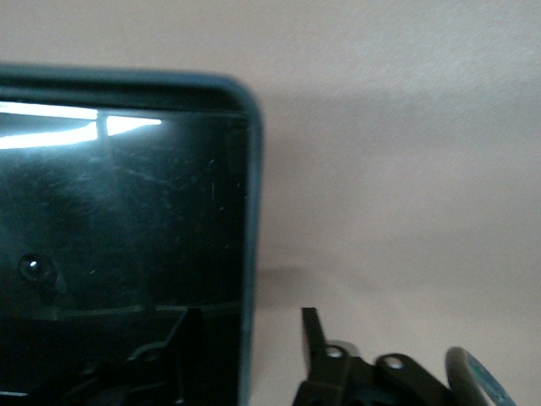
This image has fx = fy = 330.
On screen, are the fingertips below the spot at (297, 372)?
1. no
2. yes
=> 1.
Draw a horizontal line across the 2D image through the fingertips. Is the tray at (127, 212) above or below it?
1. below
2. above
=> 2.
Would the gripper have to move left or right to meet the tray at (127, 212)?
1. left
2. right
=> 1.
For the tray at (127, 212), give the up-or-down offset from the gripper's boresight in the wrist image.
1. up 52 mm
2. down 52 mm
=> 1.
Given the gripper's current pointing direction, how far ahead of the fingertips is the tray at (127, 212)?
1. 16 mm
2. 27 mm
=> 2.
